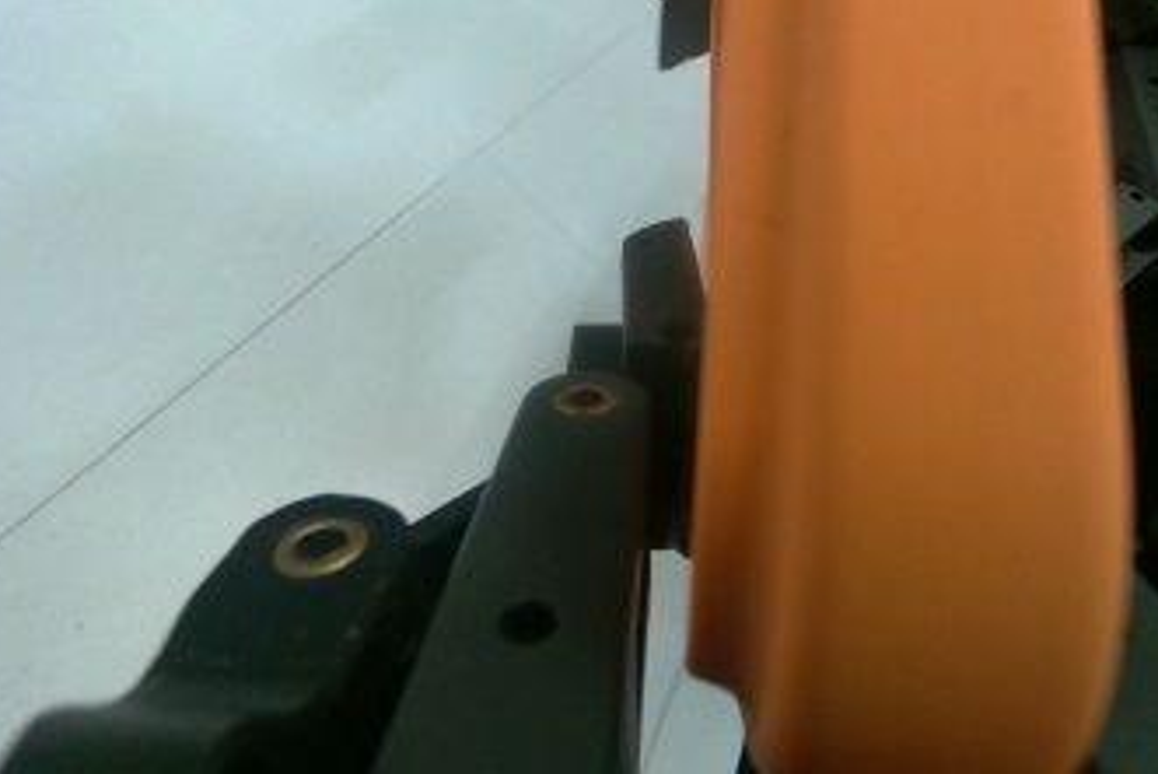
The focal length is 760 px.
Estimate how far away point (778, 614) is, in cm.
5.4
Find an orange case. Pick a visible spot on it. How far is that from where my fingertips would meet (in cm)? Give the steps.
Where the fingertips would meet: at (691, 321), depth ≈ 10.8 cm
Orange case: at (911, 499), depth ≈ 5.0 cm
Forward = object depth − fingertip depth = 5.0 − 10.8 = -5.8 cm
Right of the fingertips ≈ 1.2 cm
Down from the fingertips ≈ 1.4 cm
Distance = √(forward² + right² + down²) = √((-5.8)² + 1.2² + 1.4²) = 6.1 cm
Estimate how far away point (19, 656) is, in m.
0.153
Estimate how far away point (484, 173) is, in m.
0.309
